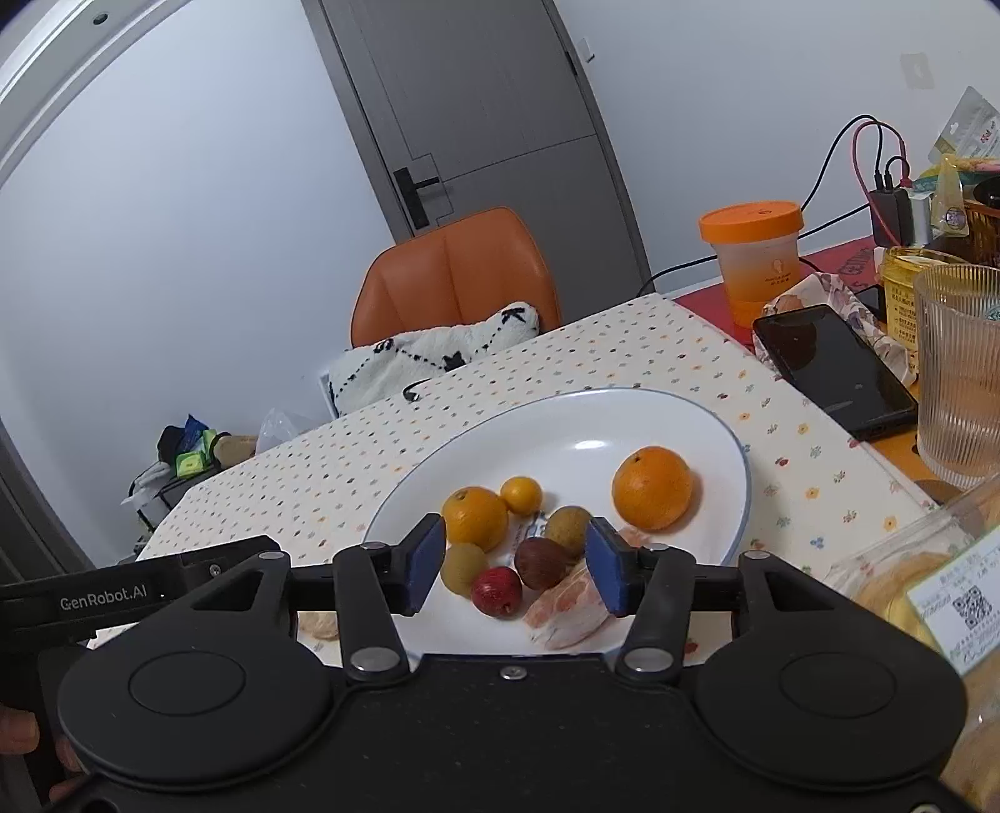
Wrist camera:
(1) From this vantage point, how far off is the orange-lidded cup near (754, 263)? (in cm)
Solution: 35.6
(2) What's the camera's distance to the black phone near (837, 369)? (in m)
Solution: 0.261
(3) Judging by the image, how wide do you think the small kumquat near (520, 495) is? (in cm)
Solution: 2.5
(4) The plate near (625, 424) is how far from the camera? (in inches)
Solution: 11.2
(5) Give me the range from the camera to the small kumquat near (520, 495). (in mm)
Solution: 261
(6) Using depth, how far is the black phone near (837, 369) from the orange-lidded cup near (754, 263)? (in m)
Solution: 0.139
